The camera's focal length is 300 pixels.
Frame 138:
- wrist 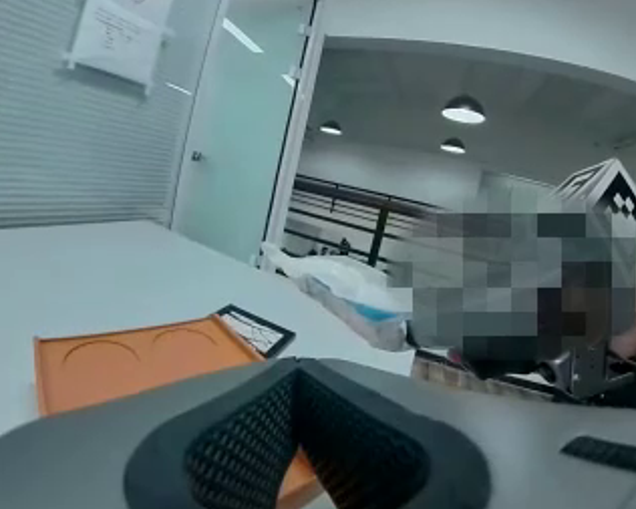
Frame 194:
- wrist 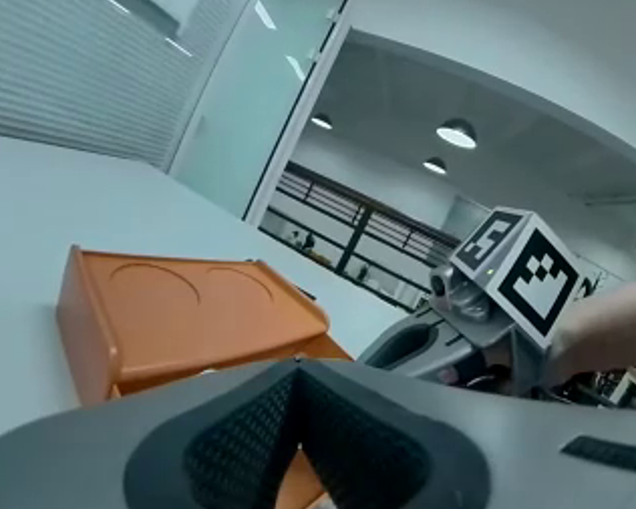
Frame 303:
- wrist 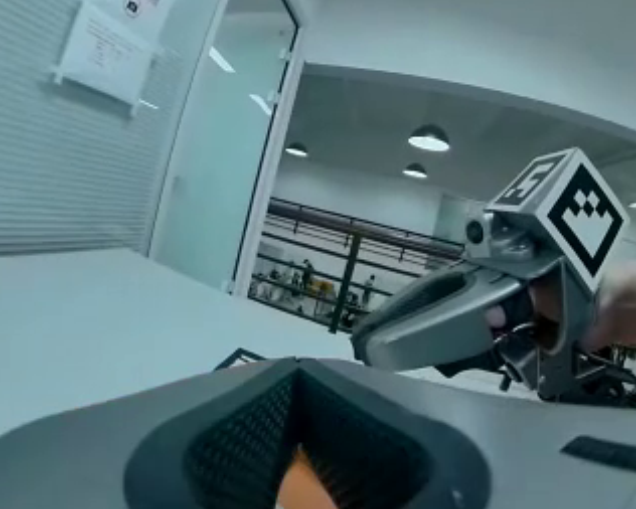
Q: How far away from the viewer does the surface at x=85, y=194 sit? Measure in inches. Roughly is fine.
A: 32 inches
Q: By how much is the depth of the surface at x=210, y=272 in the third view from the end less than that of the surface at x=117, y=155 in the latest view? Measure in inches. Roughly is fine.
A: 5 inches
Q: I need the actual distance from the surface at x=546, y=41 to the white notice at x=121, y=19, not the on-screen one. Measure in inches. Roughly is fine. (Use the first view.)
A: 95 inches
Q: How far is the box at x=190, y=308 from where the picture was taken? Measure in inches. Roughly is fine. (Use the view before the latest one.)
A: 10 inches
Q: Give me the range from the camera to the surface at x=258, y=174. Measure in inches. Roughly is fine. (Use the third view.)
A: 82 inches
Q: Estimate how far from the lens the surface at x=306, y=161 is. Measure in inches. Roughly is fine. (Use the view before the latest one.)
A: 223 inches
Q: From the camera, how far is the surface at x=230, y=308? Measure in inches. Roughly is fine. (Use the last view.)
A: 31 inches
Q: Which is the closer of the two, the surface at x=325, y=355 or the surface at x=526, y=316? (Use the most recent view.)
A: the surface at x=526, y=316
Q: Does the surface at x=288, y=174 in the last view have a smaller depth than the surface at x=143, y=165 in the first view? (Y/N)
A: N
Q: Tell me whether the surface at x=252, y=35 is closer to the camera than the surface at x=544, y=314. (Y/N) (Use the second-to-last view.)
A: N
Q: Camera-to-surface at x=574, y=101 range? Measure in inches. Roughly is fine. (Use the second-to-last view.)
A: 64 inches
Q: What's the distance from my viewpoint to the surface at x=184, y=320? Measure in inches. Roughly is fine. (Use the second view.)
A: 10 inches
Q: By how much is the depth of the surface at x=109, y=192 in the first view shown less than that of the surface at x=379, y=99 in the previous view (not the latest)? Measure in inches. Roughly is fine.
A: 145 inches
